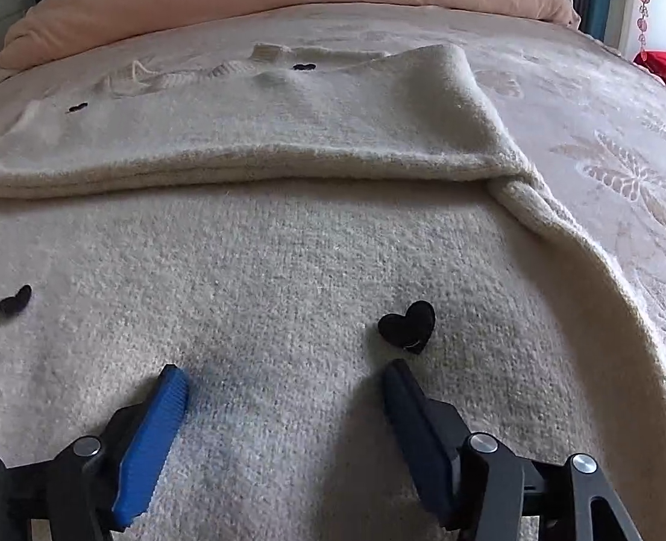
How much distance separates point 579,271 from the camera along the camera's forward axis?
138mm

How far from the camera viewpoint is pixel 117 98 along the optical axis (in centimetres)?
29.8

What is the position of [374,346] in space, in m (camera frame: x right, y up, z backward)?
(0.014, -0.025, -0.122)

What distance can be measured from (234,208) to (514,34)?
2.593 feet

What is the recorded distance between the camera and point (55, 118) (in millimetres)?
282

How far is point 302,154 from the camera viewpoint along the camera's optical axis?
17.6 centimetres

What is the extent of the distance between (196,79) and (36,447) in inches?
13.09

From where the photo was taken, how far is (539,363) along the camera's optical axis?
0.113 metres

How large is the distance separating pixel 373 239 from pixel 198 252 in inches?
2.93

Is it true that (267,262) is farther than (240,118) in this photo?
No

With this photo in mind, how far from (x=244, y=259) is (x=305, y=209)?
0.040 m

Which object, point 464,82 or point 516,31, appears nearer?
point 464,82

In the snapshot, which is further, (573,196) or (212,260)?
(573,196)

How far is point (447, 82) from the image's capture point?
23.6cm

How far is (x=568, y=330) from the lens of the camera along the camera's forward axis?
122mm

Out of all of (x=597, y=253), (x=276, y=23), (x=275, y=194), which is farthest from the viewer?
(x=276, y=23)

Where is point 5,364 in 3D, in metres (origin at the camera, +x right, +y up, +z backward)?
(-0.133, -0.039, -0.106)

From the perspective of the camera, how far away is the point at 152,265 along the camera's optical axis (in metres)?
0.145

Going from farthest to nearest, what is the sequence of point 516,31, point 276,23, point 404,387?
point 516,31 > point 276,23 > point 404,387

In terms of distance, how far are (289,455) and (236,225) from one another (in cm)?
10.3

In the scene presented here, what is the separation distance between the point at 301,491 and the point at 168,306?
0.273 ft

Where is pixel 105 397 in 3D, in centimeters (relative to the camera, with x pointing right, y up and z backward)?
(-7.5, -4.3, -10.3)

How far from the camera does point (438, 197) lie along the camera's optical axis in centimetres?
17.7
